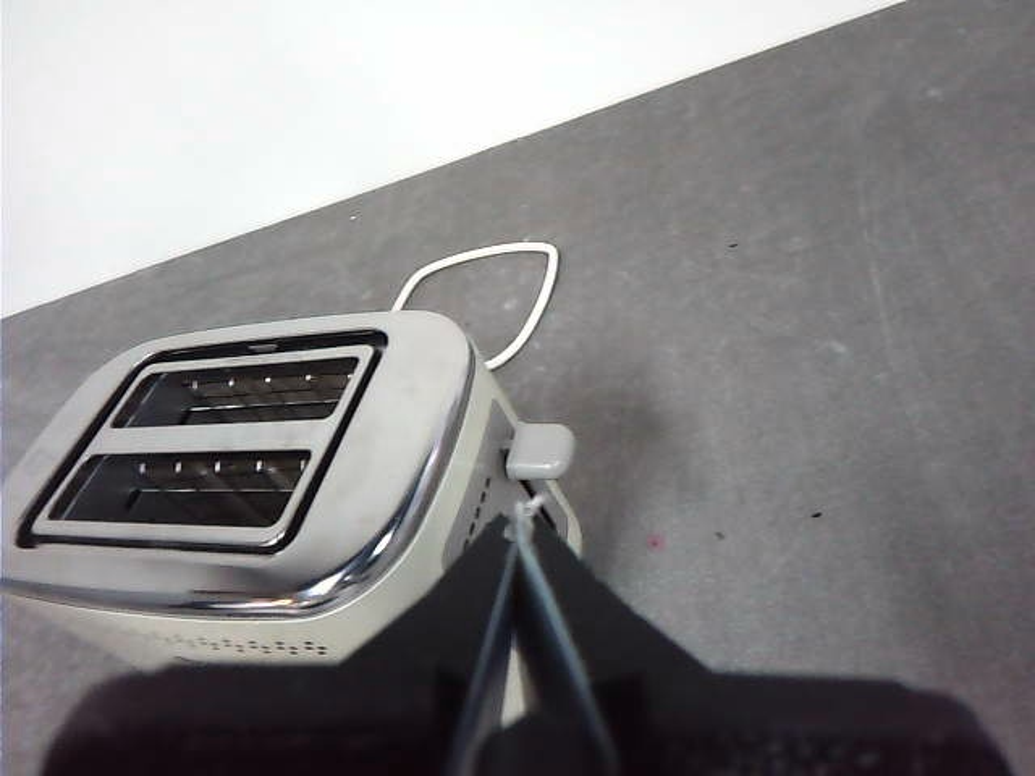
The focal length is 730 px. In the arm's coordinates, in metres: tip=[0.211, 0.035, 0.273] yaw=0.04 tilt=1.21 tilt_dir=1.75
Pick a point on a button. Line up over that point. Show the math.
Button: at (537, 448)
Spot straight below the gripper: below the picture
Gap right in the picture ≈ -0.042 m
Gap up in the picture ≈ 0.136 m
Picture right, in the arm's axes = (cos(yaw), sin(yaw)) = (cos(0.04), sin(0.04)) = (0.999, 0.040)
Picture up, in the arm's axes = (-sin(yaw), cos(yaw)) = (-0.040, 0.999)
Move = gap right × picture right + gap up × picture up = -0.042 × (0.999, 0.040) + 0.136 × (-0.040, 0.999) = (-0.047, 0.134) m
New position = tip + move = (0.211, 0.035) + (-0.047, 0.134) = (0.164, 0.169) m
Length of the move = √((-0.047)² + 0.134²) = 0.142 m
Lined up before moving (within 0.02 m)? 0.142 ≥ 0.02, so no
